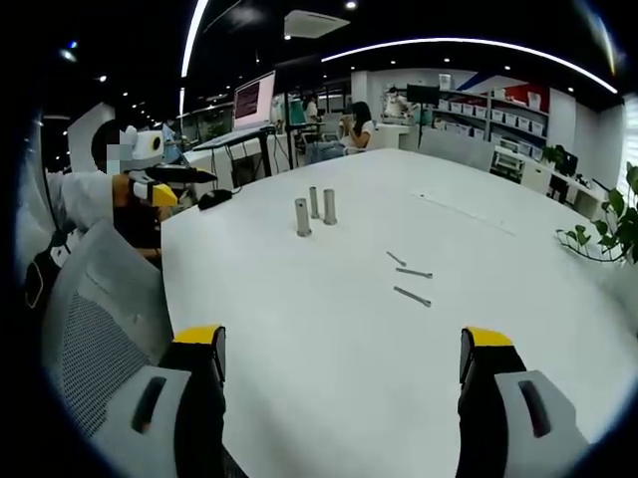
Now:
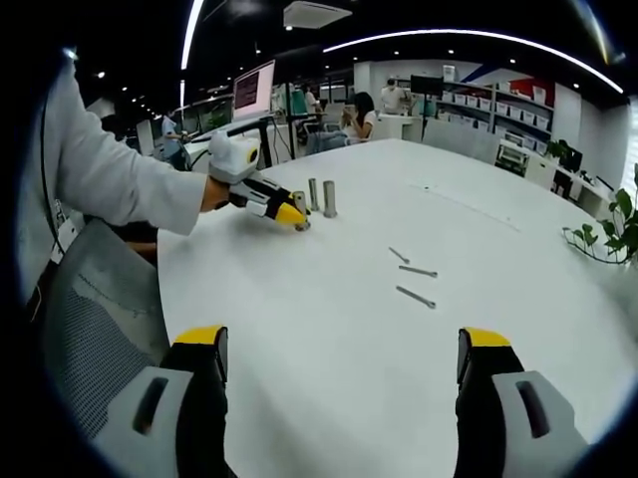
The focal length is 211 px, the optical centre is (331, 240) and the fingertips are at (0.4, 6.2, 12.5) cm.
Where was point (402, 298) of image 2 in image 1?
[399, 298]
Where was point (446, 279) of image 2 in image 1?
[440, 280]
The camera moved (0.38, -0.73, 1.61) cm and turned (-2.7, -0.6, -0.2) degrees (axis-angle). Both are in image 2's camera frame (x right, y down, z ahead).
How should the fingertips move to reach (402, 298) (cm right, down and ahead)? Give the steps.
Same point in image 1: (399, 298)
Lens distortion: small
With the camera's turn undone = (399, 298) rotated by (2.7, 0.6, 0.2) degrees = (400, 288)
Shift in y = 288 - 298 = -10 px
Pixels from centre = 288 - 240 = 48 px
Depth = (focal length * move down - pixels from centre * move ahead) / shift = (211 * (-0.73) - 48 * 1.61) / (-10) = (-154.03 - 77.28) / (-10) = -231.31 / (-10) = 23.1 cm
Right of the camera: about 8.4 cm
Down from the camera: about 6.8 cm
From the fingertips = (right, down, depth) - fingertips = (8.4, 6.8, 23.1) - (0.4, 6.2, 12.5) = (8.0, 0.6, 10.6) cm
Between the fingers? no
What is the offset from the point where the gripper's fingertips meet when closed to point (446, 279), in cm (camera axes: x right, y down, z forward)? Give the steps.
Same point in image 1: (440, 280)
Lens distortion: too large to triangulate
Estimated depth: about 24.3 cm
Right of the camera: about 15.0 cm
Down from the camera: about 5.1 cm
From the fingertips = (right, down, depth) - fingertips = (15.0, 5.1, 24.3) - (0.4, 6.2, 12.5) = (14.6, -1.1, 11.8) cm
Between the fingers? no
